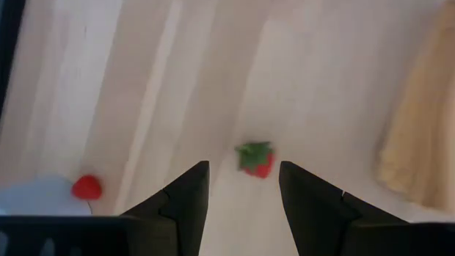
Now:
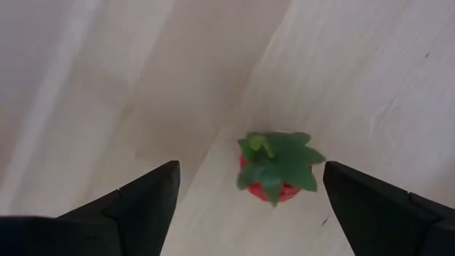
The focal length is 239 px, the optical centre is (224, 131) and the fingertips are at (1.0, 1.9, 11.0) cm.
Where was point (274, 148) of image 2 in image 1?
[253, 147]
